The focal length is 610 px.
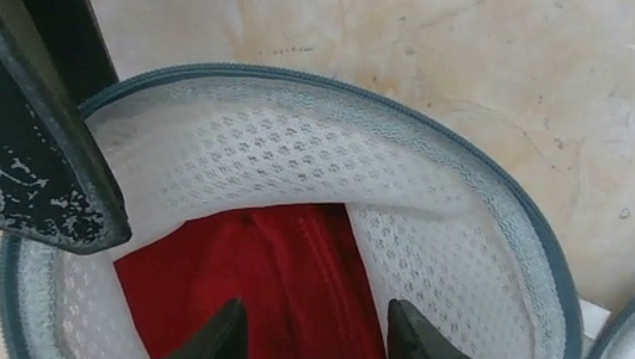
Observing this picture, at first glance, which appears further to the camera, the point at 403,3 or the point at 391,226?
the point at 403,3

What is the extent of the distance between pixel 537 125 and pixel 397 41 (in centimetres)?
5.3

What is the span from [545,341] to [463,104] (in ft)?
0.258

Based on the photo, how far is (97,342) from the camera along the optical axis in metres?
0.141

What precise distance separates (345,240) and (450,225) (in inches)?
1.15

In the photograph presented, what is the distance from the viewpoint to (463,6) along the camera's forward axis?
0.197 m

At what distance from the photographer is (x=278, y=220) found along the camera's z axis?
16.9 cm

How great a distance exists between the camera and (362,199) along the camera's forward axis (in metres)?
0.154

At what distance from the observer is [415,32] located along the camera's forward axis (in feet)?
0.669

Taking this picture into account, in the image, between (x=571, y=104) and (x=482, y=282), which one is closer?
(x=482, y=282)

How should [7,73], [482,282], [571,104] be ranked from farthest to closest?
[571,104], [482,282], [7,73]

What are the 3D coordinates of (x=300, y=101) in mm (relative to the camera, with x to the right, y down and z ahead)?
(-4, -18, 144)

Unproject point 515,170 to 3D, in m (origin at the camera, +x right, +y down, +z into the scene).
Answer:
(0.063, -0.003, 0.194)

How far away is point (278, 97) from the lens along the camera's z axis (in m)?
0.144

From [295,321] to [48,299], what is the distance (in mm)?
67

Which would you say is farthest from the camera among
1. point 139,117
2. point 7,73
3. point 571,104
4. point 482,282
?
point 571,104

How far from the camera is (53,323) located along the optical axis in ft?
0.433

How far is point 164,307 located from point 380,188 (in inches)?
3.04

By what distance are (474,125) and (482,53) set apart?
2.2cm

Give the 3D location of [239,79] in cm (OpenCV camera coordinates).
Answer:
(-1.8, -2.3, 14.2)

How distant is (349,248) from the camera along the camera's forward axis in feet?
0.553

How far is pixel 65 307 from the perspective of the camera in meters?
0.135

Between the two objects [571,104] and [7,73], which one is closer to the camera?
[7,73]
